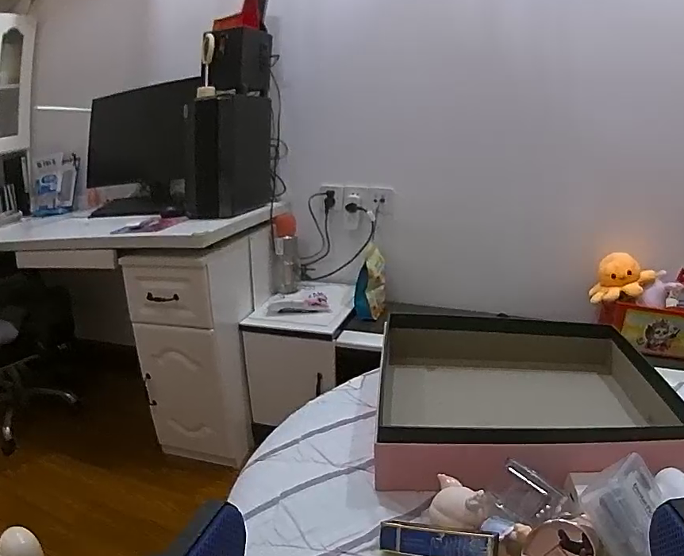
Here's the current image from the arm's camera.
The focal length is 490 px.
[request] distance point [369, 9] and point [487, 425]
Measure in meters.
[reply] Approximately 1.462 m.
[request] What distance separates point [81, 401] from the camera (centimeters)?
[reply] 180.9 cm or so.
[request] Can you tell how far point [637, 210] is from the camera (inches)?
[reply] Roughly 53.5 in.
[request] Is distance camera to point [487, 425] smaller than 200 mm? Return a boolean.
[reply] false
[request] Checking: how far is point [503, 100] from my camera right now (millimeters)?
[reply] The camera is 1413 mm from point [503, 100].
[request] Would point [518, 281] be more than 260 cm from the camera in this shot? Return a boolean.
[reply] false
